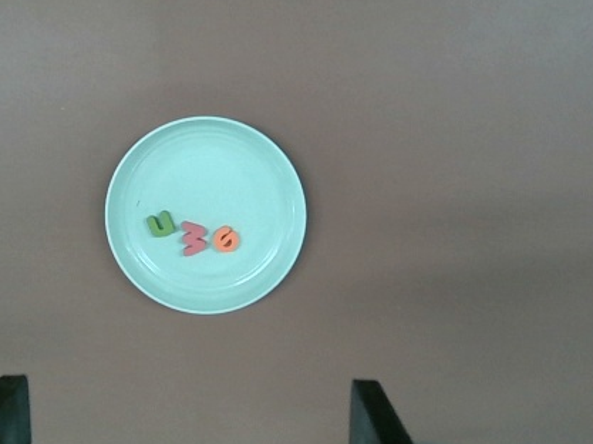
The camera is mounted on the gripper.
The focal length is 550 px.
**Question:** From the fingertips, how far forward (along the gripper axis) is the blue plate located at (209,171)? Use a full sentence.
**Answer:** Along the tool axis, the blue plate located at (209,171) sits beyond the tool tip by 398 millimeters.

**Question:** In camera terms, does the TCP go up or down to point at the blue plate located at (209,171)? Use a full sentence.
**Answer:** In the wrist camera frame, the gripper points at the blue plate located at (209,171) by going up.

